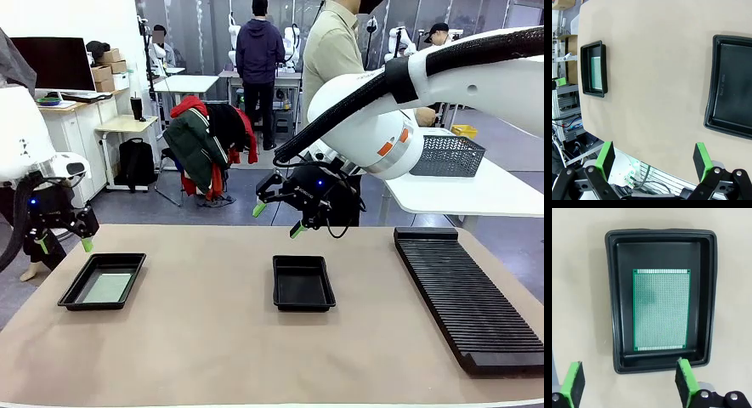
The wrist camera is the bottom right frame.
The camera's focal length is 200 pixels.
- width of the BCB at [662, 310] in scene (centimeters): 8
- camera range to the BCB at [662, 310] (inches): 11
